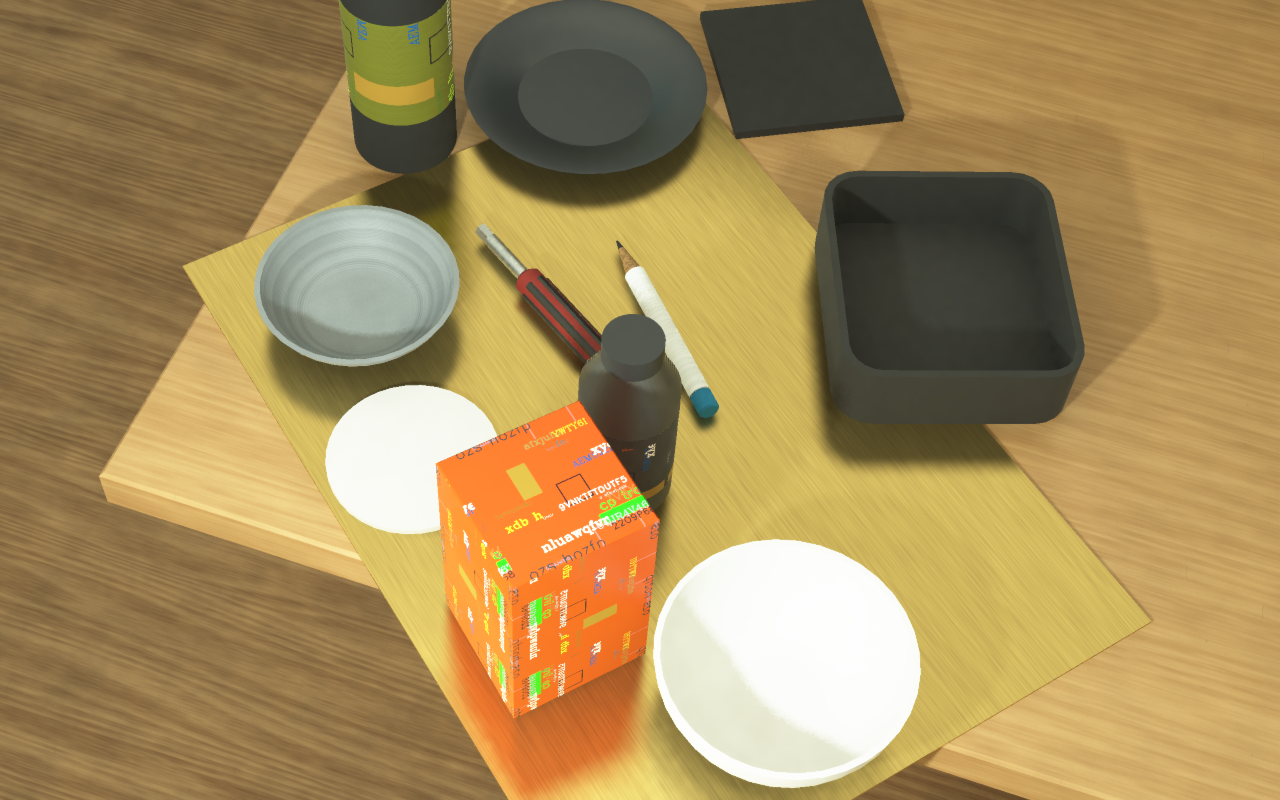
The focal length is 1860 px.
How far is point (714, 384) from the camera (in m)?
1.00
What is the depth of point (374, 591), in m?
1.61
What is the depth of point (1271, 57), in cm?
116.7
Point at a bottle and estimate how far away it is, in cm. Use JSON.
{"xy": [635, 401], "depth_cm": 87.3}
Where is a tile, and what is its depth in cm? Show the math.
Position in the image: (800, 67)
Edge pixels: (717, 75), (883, 57)
Apparent size = √((883 − 717)² + (75 − 57)²) = 167 px
Actual size ≈ 10.4 cm
Distance from the camera = focal length × actual size ÷ apparent size = 1860 × 10.4 ÷ 167 = 115.8 cm
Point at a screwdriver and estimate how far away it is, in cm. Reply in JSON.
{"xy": [547, 300], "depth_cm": 100.4}
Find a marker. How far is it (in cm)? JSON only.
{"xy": [674, 338], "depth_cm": 99.9}
